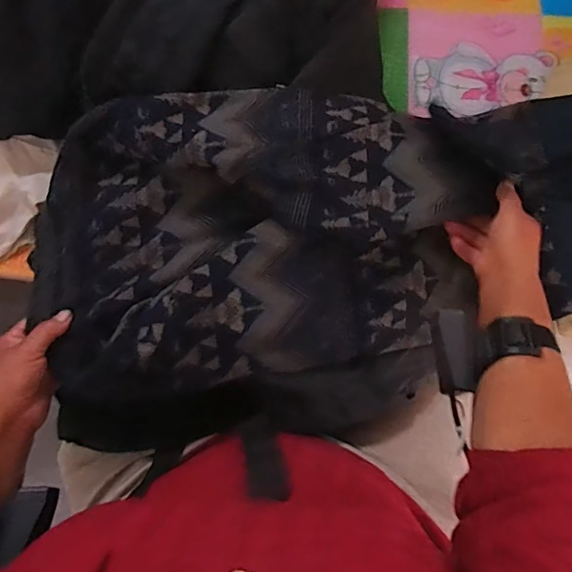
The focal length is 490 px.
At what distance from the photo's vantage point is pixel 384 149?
0.513 metres

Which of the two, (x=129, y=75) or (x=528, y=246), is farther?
(x=129, y=75)

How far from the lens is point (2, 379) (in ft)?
1.572

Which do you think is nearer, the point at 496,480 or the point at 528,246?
the point at 496,480

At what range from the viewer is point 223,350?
507 millimetres

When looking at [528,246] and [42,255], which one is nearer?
[528,246]

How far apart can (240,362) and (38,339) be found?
19.1 centimetres

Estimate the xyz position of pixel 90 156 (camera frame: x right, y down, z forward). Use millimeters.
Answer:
(-209, -147, 544)

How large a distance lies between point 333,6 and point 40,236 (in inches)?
16.26

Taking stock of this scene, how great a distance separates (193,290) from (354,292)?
0.547 feet

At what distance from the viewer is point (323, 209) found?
0.507 meters

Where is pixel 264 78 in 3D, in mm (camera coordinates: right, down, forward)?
(-23, -252, 561)

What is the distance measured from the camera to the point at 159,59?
1.819 ft

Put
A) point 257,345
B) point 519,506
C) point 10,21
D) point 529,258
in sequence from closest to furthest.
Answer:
point 519,506, point 529,258, point 257,345, point 10,21

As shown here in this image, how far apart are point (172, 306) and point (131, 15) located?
345 millimetres

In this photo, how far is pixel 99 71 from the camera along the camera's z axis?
0.564 meters

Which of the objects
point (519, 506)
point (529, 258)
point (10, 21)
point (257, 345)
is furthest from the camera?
point (10, 21)

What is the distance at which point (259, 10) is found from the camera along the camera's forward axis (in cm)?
54.2

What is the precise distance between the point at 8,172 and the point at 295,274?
0.377 metres

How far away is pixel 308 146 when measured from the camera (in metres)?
0.519

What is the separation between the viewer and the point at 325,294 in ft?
1.712

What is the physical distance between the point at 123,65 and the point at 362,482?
510 mm

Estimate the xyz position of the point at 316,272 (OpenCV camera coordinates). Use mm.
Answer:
(36, -19, 520)
